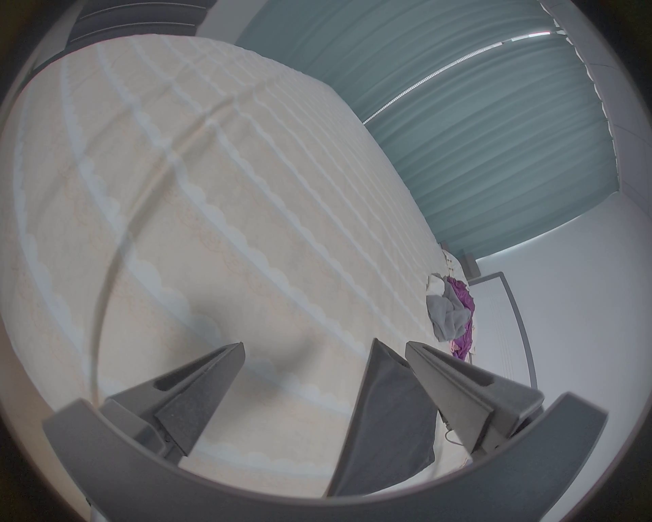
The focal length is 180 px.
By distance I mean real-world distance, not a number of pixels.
<question>Let me check the distance from the spot at (303, 152) to the spot at (356, 150).</question>
<answer>approximately 346 mm</answer>
<question>Let me check the distance from the spot at (427, 145) to the spot at (377, 121).</question>
<answer>approximately 428 mm</answer>
<question>Let me check the distance from the spot at (215, 131) to the spot at (272, 386).</question>
<answer>approximately 280 mm</answer>
